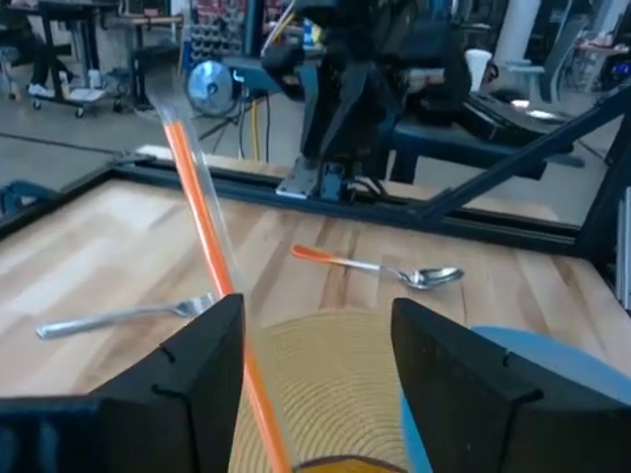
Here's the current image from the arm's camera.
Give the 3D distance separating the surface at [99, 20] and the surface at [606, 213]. approx 3712 millimeters
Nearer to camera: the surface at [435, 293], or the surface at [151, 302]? The surface at [151, 302] is closer to the camera.
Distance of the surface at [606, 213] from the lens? The surface at [606, 213] sits about 554 millimeters away.
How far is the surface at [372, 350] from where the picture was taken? Approximately 395 millimeters.
